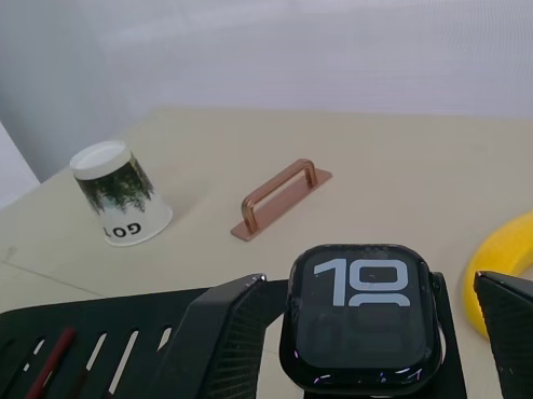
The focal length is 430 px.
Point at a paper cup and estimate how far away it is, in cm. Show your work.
Pixel: (120, 192)
Opposite edges: (97, 143), (146, 239)
Apparent size = √((146 − 97)² + (239 − 143)²) = 108 px
Real size ≈ 11.3 cm
Depth = focal length × real size ÷ apparent size = 430 × 11.3 ÷ 108 = 45.0 cm
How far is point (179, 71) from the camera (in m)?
0.919
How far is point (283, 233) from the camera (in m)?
0.431
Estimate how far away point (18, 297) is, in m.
0.430
